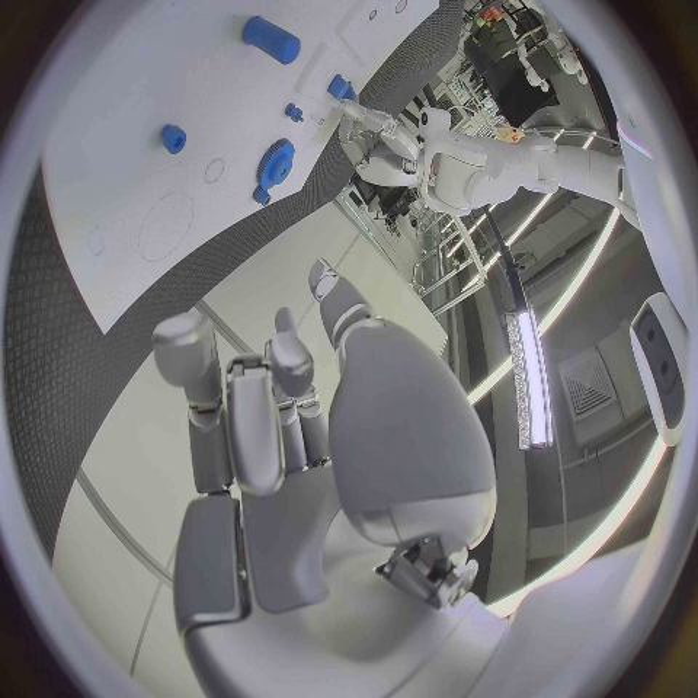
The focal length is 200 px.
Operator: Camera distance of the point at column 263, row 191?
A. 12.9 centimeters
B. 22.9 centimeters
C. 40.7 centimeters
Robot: B.
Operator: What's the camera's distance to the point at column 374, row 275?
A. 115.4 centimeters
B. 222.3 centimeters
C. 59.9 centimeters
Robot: A.
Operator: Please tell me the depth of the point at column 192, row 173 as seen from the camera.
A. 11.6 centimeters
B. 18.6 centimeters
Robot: A.
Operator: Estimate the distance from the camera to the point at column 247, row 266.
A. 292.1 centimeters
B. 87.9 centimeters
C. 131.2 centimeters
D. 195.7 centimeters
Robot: B.
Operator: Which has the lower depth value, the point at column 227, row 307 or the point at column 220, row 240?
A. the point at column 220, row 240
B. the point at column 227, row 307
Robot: A.
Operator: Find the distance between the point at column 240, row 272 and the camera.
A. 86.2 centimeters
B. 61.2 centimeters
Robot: A.
